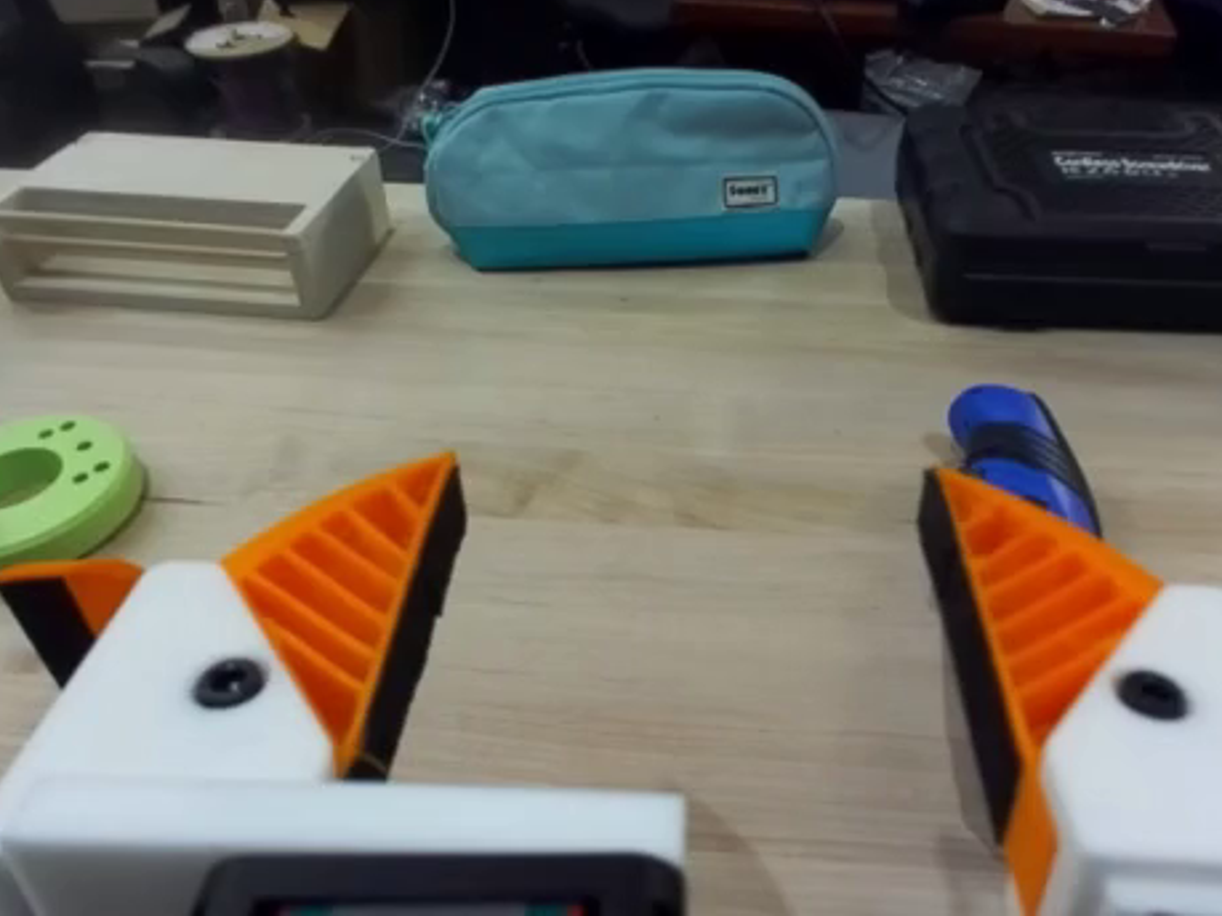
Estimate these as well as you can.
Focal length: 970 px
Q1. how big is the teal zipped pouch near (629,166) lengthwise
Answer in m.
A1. roughly 0.239 m

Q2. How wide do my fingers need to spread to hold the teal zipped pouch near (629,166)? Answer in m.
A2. roughly 0.108 m

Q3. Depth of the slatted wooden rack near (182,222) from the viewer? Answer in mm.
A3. roughly 528 mm

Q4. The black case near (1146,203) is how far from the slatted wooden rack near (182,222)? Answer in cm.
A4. roughly 51.3 cm

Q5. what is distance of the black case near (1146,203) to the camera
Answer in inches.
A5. roughly 20.0 in

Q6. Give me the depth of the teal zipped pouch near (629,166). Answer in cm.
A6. roughly 55.1 cm

